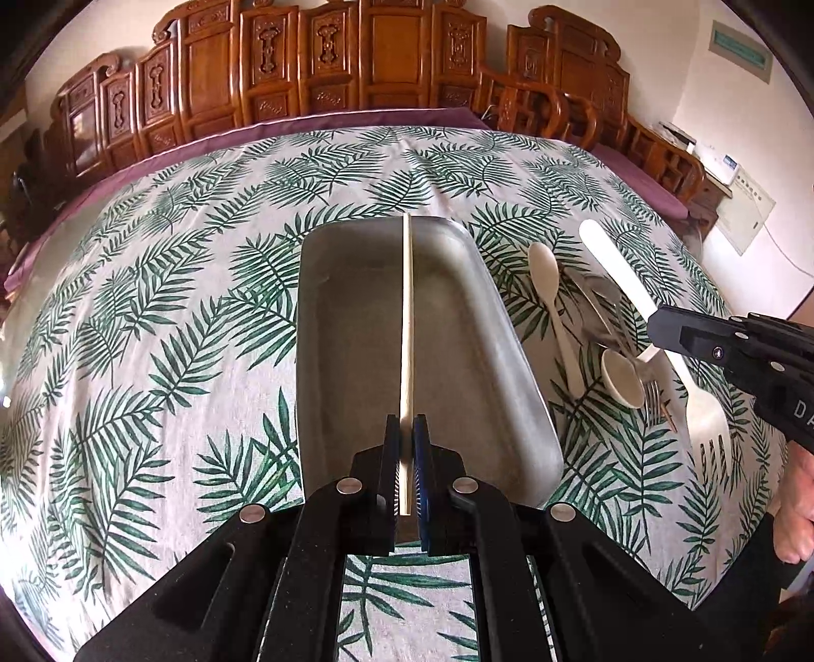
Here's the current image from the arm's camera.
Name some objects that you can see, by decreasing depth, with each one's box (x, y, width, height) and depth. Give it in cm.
wooden armchair: [473, 66, 128, 83], 74.6 cm
metal fork: [589, 275, 73, 153], 28.1 cm
metal spoon: [528, 242, 58, 157], 26.6 cm
metal fork: [563, 268, 96, 159], 24.5 cm
metal tray: [297, 217, 266, 289], 21.1 cm

